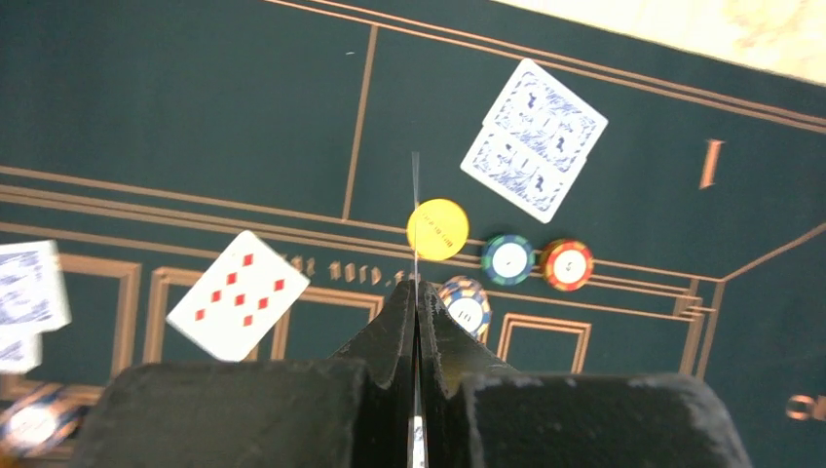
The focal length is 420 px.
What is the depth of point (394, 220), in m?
0.34
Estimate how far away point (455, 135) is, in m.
0.34
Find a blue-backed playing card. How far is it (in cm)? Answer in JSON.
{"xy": [32, 290], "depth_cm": 30.4}
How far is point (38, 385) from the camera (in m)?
0.31
